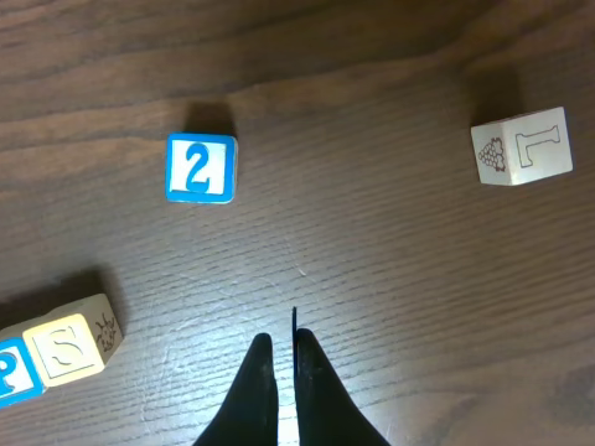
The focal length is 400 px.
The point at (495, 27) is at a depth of 8.3 inches.
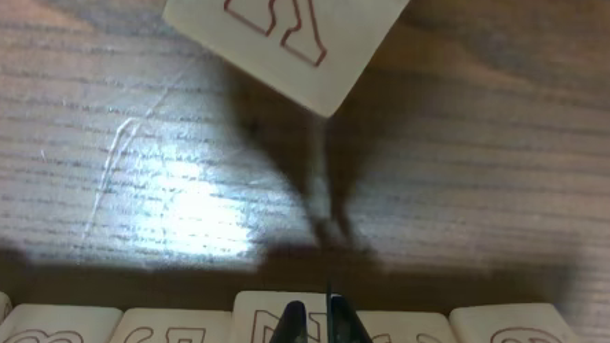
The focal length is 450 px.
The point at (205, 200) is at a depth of 4.3 inches.
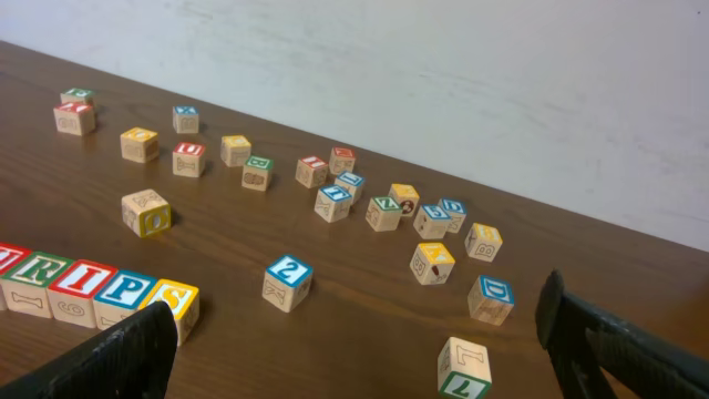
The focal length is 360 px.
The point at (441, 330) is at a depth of 12.6 inches.
